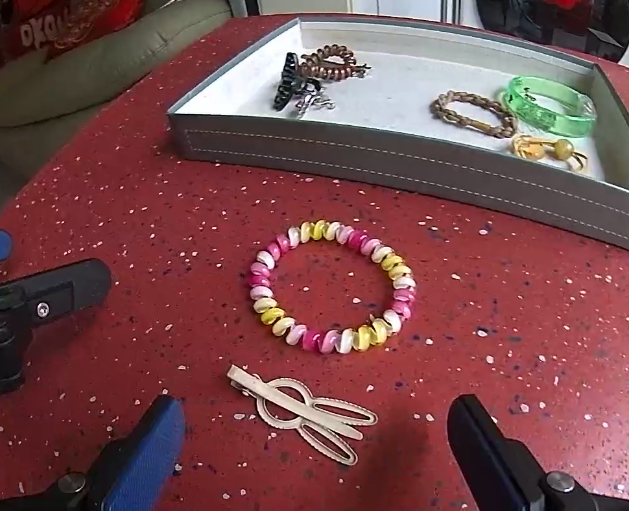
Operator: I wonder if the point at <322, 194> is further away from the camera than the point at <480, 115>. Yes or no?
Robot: No
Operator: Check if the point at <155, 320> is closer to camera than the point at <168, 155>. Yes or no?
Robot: Yes
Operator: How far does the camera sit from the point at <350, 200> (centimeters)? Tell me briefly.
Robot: Roughly 20.8 centimetres.
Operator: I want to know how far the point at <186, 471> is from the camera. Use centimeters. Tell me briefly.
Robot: 12.3 centimetres from the camera.
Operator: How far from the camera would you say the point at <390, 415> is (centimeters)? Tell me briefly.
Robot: I'd say 13.1 centimetres.
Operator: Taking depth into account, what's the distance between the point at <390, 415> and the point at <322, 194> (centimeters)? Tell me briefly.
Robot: approx 12.2 centimetres
